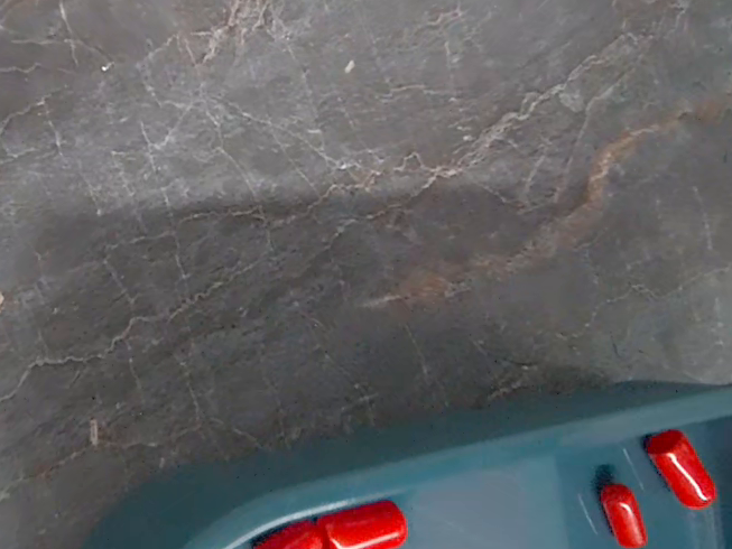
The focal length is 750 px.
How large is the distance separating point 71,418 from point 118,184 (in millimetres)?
56

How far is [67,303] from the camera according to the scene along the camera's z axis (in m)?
0.176

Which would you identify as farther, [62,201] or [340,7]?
[340,7]

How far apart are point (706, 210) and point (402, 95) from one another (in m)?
0.132

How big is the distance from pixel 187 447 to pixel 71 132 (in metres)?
0.082

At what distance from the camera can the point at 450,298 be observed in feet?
0.796

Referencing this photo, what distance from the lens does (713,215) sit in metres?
0.309

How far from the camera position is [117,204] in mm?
183

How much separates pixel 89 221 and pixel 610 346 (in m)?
0.179

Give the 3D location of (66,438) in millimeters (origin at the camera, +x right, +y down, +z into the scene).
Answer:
(-74, 38, 176)

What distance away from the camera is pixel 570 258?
27.0 centimetres

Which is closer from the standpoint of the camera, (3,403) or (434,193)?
(3,403)

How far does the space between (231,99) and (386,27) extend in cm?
5.6

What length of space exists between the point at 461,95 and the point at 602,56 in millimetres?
62

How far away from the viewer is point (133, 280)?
0.609 ft

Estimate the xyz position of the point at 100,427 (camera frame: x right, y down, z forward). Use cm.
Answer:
(-6.7, 3.6, 18.1)

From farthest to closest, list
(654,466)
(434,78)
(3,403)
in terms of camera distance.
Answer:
(654,466), (434,78), (3,403)

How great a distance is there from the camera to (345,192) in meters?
0.222

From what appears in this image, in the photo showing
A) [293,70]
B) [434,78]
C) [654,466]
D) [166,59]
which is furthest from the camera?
[654,466]

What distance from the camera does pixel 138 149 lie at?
0.610 ft

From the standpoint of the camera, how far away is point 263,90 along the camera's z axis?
0.206 metres

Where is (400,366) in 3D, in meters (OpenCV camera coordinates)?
(0.007, 0.024, 0.233)
